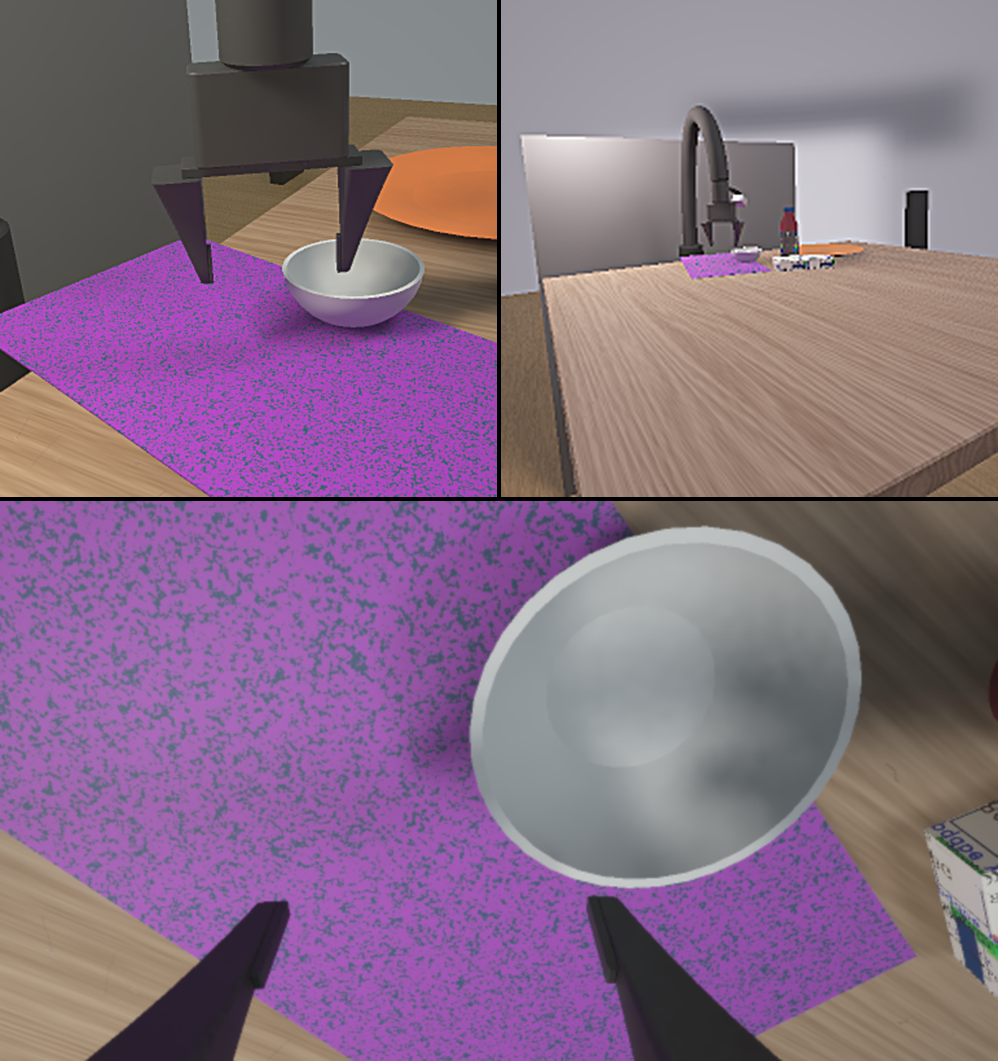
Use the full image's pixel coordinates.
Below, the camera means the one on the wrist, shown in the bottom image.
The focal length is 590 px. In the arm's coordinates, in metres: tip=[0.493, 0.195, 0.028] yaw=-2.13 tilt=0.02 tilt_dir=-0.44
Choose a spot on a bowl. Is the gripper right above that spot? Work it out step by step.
Bowl: pixel (665, 706)
Going straight down, the gripper lands at: (443, 802)
Gap right in the image ~ 0.066 m
Gap up in the image ~ 0.033 m
Image right, in the arm's axes = (cos(yaw), sin(yaw)) = (cos(-2.13), sin(-2.13)) = (-0.531, -0.848)
Image up, in the arm's axes = (-sin(yaw), cos(yaw)) = (0.848, -0.531)
Move = gap right * image right + gap up * image up = 0.066 * (-0.531, -0.848) + 0.033 * (0.848, -0.531) = (-0.007, -0.073) m
New position = tip + move = (0.493, 0.195) + (-0.007, -0.073) = (0.486, 0.122) m
Distance to move = sqrt((-0.007)**2 + (-0.073)**2) = 0.073 m
Lined up (within 0.02 m)? 0.073 >= 0.02, so no
